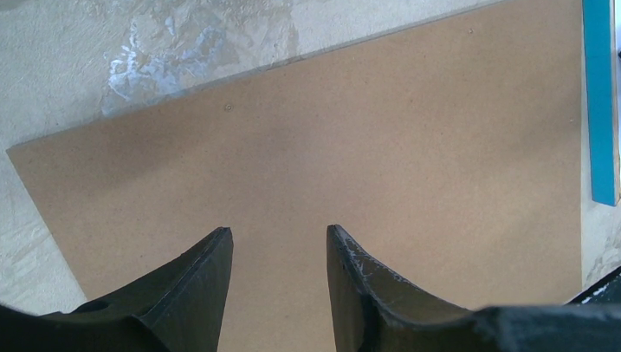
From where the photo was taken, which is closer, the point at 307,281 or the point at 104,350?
the point at 104,350

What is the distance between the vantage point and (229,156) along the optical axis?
0.727 ft

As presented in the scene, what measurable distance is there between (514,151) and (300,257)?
0.653 feet

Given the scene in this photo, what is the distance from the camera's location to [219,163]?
221 mm

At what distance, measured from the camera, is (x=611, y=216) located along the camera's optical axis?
15.52 inches

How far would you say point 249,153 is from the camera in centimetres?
22.6

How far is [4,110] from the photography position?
17.5 centimetres

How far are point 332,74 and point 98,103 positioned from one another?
13.4 centimetres

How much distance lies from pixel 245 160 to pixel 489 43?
198mm

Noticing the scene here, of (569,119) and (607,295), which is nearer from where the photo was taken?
(569,119)

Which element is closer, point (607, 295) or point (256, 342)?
point (256, 342)

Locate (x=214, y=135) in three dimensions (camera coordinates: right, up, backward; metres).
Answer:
(-0.056, 0.023, -0.215)

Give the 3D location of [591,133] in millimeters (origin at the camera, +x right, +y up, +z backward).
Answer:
(254, 38, -340)

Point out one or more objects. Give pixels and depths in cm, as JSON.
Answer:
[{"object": "brown fibreboard backing panel", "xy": [343, 133], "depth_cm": 24.6}]

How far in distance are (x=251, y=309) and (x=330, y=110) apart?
0.144m

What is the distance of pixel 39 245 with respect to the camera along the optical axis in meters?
0.196

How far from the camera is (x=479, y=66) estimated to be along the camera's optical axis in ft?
0.903

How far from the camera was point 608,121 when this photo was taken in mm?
326
